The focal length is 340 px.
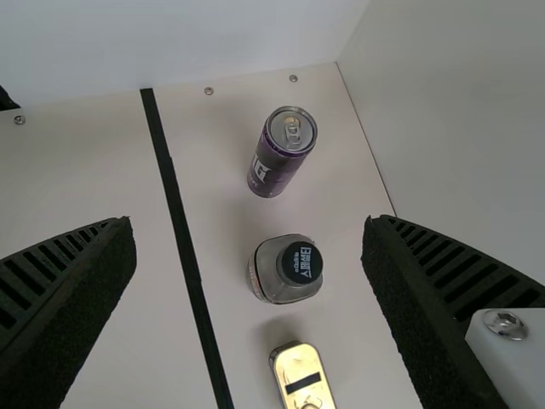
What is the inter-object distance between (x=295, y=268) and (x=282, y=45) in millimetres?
355

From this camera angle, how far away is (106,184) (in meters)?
0.441

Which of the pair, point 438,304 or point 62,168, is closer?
point 438,304

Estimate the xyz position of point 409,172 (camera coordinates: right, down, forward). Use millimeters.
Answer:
(190, -44, 465)

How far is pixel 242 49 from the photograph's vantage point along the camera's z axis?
1.559 feet

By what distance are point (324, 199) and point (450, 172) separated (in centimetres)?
17.1

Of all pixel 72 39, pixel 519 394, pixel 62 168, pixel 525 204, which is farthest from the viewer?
pixel 62 168

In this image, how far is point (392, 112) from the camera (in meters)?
0.468

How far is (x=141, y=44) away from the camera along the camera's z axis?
0.410 m

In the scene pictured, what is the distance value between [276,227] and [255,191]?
5.8 cm

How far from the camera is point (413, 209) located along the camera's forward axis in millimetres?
474

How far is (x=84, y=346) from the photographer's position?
8.3 centimetres

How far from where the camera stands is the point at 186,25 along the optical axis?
0.405m

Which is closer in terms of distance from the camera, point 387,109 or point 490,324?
point 490,324

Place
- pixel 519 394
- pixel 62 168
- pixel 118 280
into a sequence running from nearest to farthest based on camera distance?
pixel 519 394, pixel 118 280, pixel 62 168

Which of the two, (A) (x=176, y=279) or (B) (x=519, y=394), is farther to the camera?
(A) (x=176, y=279)

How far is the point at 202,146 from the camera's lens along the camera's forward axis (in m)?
0.481

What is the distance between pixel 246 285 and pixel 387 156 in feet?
0.920

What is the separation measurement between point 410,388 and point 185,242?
35.7 centimetres

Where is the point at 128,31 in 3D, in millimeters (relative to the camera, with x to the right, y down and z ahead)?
(-169, -201, 387)

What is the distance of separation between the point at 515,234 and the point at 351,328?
0.227m

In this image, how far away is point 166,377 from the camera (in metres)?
0.392

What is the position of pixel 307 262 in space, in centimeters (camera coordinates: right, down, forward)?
(3.1, 5.1, 29.5)
